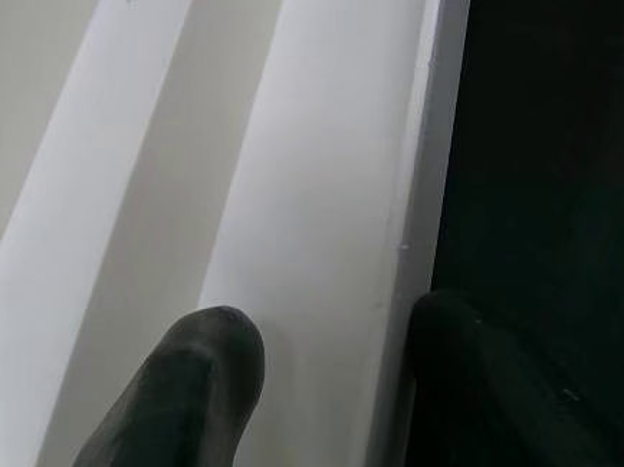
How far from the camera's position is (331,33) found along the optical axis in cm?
15.3

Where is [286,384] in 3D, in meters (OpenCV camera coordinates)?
(-0.005, 0.029, 0.113)

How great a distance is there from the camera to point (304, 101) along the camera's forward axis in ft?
0.489

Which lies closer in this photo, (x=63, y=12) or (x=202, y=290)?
(x=202, y=290)

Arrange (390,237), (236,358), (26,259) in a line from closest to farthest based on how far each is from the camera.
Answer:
(236,358) → (390,237) → (26,259)

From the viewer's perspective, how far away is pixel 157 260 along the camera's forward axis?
5.37 inches

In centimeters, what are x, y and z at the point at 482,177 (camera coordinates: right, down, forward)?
(3.3, -1.1, 11.7)

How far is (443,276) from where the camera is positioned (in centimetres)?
11.1

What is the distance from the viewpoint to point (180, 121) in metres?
0.151

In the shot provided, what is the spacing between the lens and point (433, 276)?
0.366 feet

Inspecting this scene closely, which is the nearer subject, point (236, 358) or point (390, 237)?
point (236, 358)

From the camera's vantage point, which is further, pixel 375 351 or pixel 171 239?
pixel 171 239

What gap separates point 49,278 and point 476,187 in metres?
0.108

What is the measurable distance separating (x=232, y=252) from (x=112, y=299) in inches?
1.17

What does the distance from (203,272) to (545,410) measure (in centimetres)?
8.8

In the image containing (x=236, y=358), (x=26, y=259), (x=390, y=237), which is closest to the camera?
(x=236, y=358)

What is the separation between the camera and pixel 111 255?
13.7 centimetres

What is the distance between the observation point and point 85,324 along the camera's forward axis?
0.133 metres

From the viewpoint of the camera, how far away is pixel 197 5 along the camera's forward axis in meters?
0.159

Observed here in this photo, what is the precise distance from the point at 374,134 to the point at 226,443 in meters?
0.080

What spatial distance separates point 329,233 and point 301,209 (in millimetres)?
11

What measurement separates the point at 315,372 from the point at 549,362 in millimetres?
46

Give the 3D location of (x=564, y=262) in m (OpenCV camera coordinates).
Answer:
(0.045, 0.005, 0.108)
